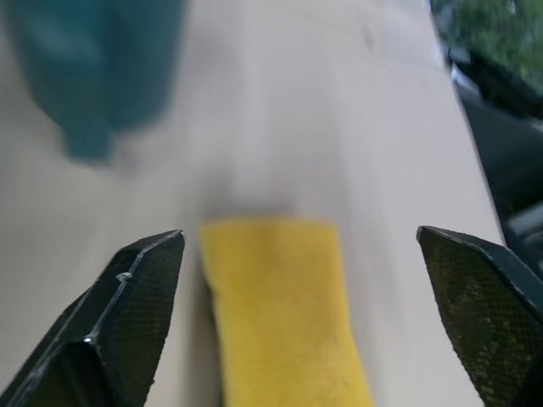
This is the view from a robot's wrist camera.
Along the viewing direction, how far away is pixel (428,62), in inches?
About 12.6 in.
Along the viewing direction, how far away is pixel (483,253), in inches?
About 2.8 in.
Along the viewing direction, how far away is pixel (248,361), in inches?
About 4.8 in.
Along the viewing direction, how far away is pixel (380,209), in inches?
About 7.9 in.
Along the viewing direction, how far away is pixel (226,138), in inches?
About 7.4 in.
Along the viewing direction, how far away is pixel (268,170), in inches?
About 7.4 in.
